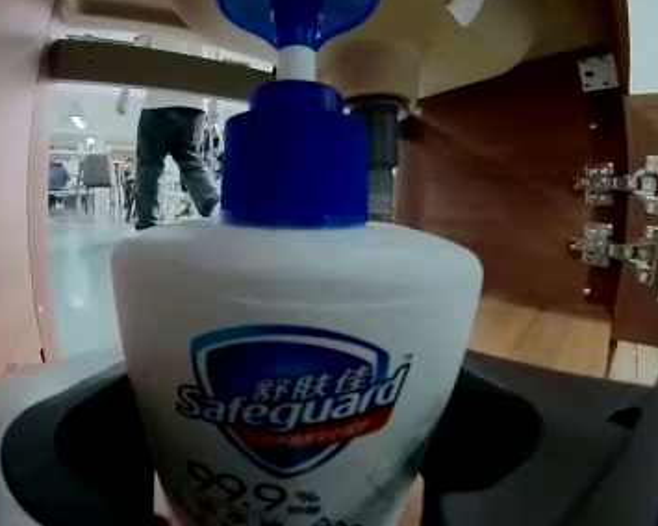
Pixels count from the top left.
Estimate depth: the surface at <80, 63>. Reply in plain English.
Approximately 170 mm.
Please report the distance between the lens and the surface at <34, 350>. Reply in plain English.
Depth: 171 mm.
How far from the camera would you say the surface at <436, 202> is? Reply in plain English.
488 mm.
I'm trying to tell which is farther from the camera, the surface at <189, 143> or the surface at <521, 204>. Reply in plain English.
The surface at <189, 143> is further.
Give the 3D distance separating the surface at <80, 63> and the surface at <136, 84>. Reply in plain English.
Straight line: 66 mm.
